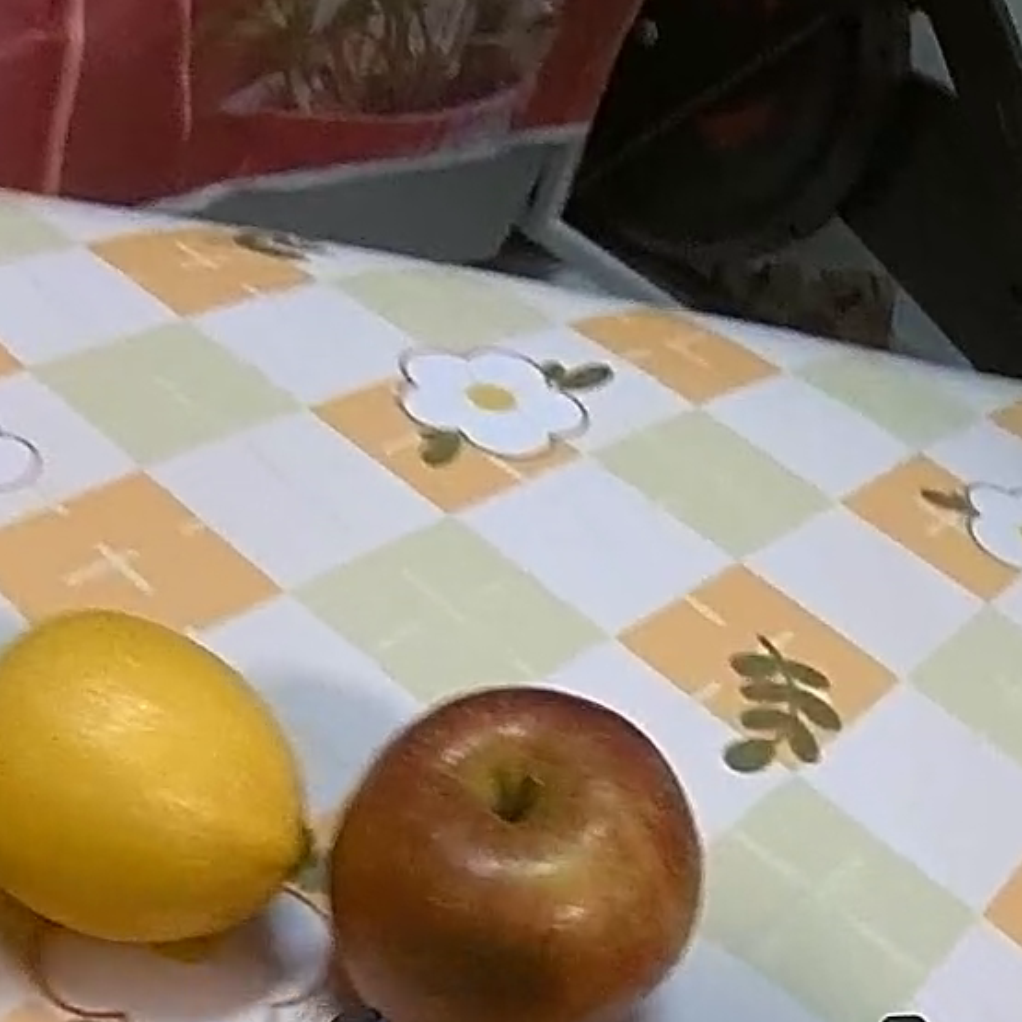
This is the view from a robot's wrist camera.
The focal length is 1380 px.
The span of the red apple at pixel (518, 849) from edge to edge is 6 cm.
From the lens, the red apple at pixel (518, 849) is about 21 cm away.
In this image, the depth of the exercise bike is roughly 126 cm.
